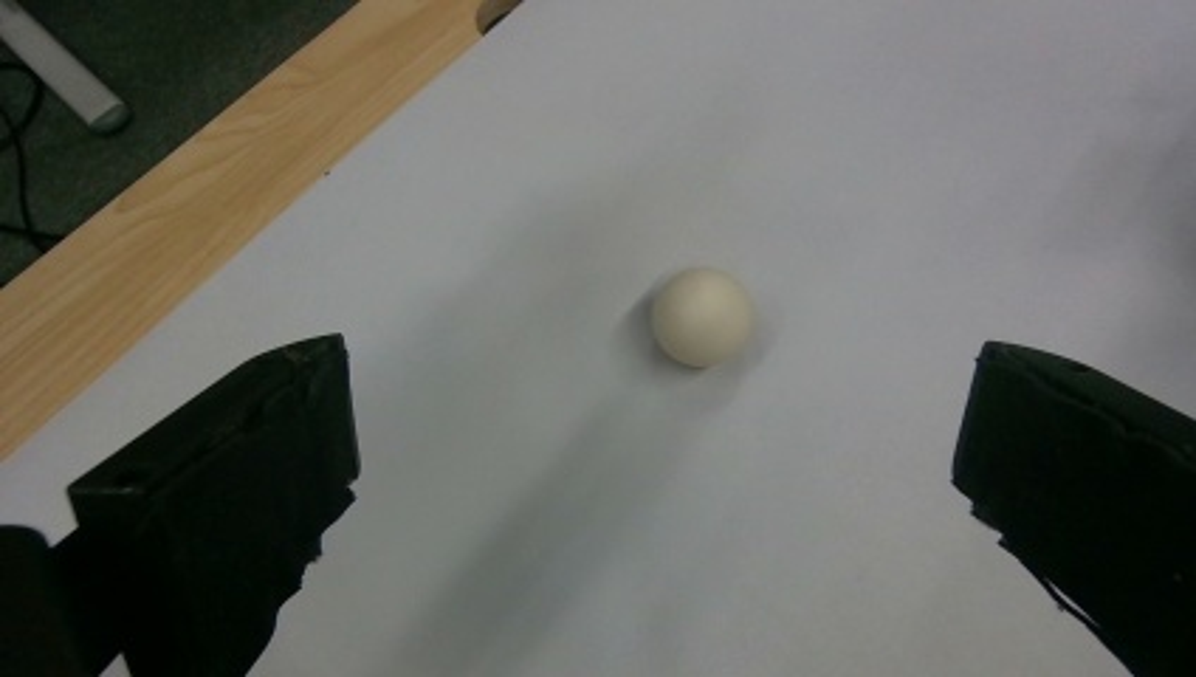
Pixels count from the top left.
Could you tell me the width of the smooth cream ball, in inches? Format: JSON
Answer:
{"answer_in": 1.5}
